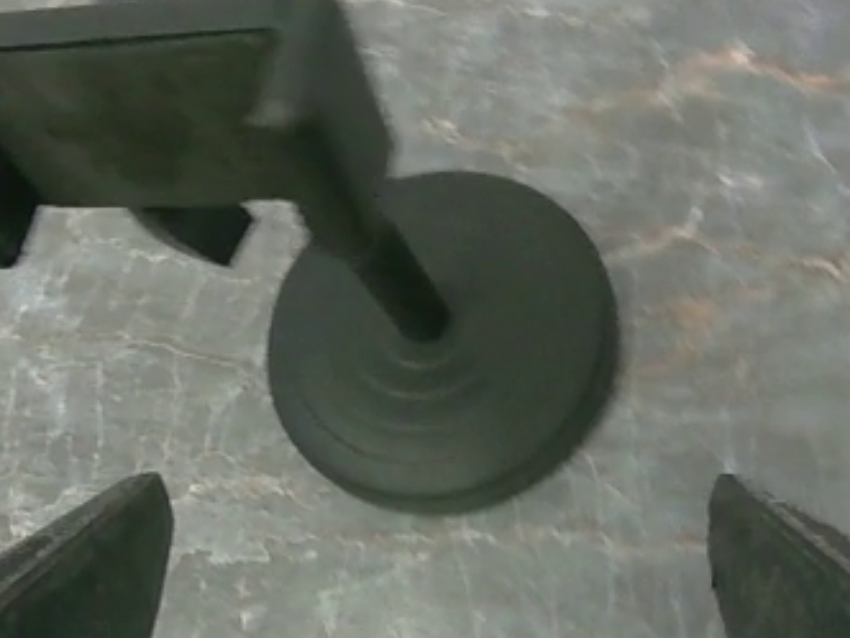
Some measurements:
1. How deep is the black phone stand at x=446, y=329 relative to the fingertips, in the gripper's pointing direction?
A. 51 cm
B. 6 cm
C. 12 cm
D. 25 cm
C. 12 cm
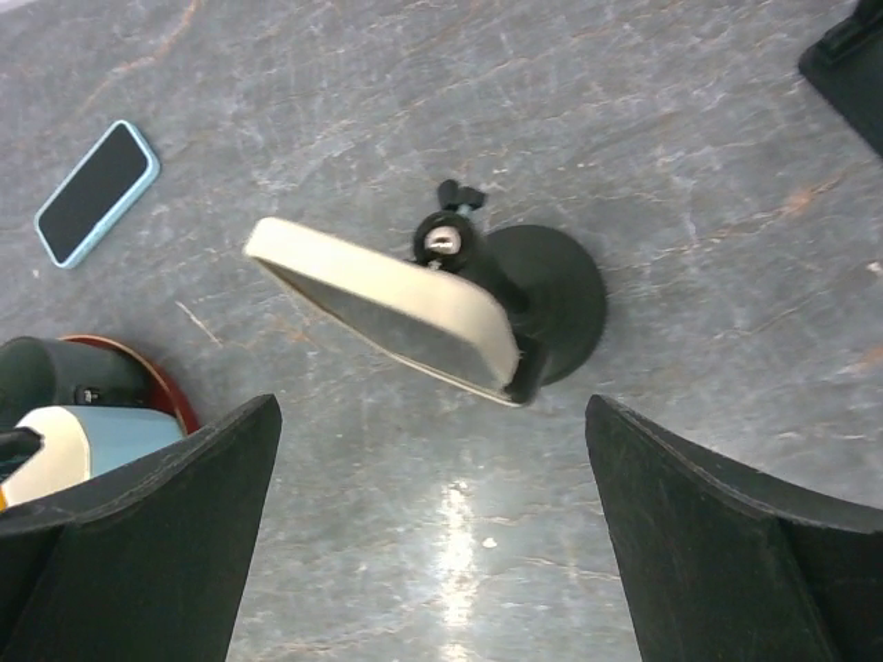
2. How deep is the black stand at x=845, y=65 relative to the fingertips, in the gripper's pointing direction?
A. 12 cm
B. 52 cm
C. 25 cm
C. 25 cm
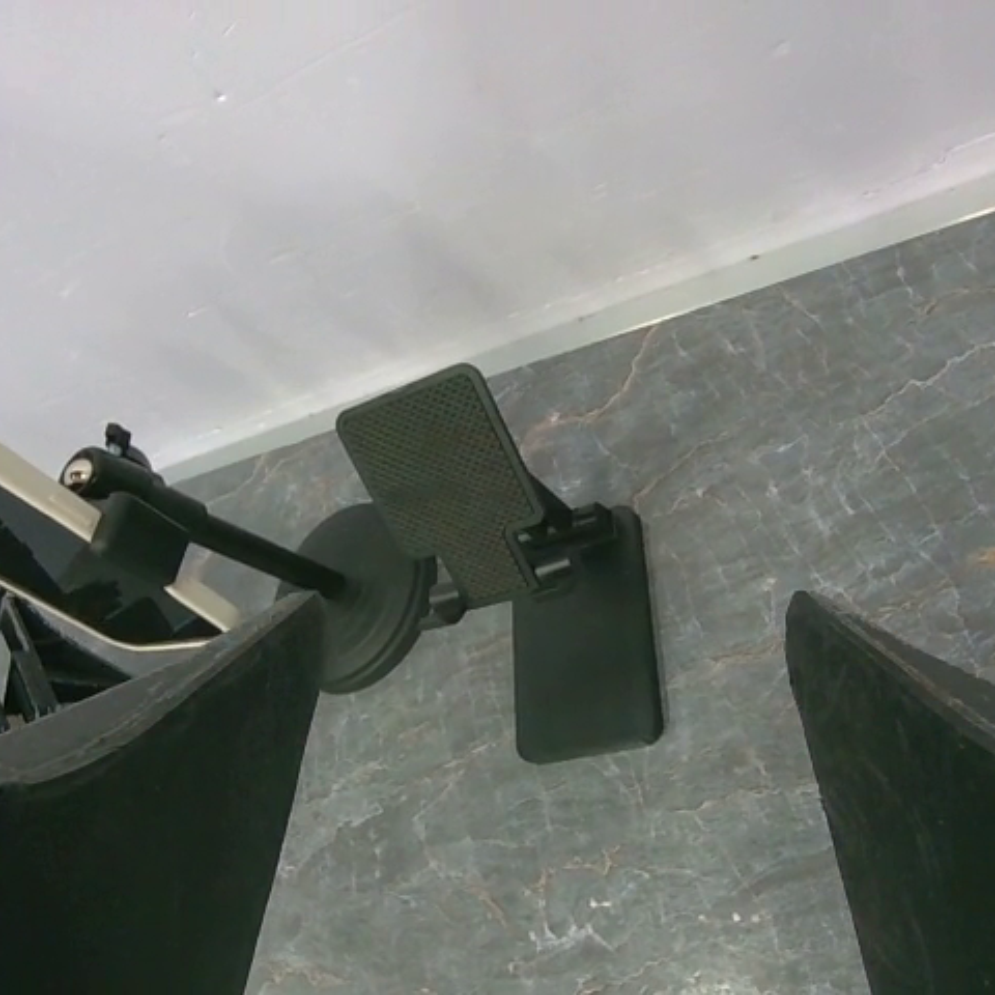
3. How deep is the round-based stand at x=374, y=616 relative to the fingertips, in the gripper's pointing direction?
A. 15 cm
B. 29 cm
A. 15 cm
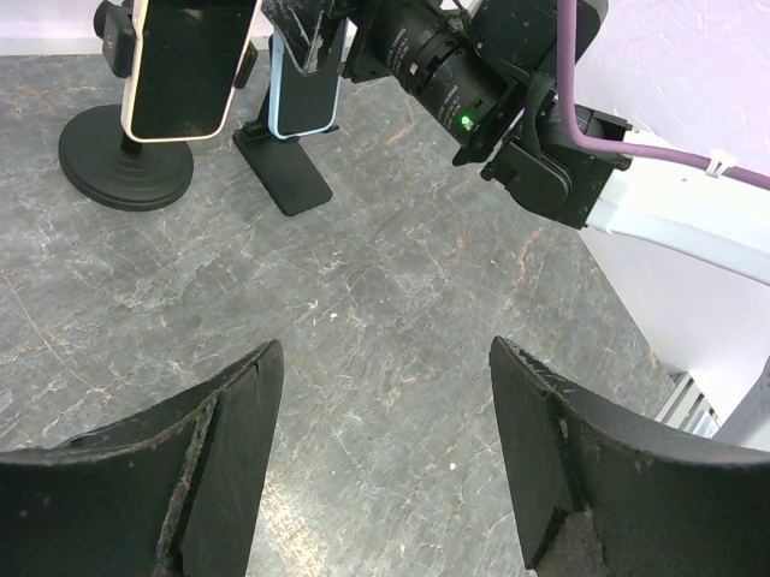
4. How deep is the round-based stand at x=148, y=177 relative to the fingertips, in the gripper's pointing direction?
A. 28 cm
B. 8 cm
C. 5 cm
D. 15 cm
A. 28 cm
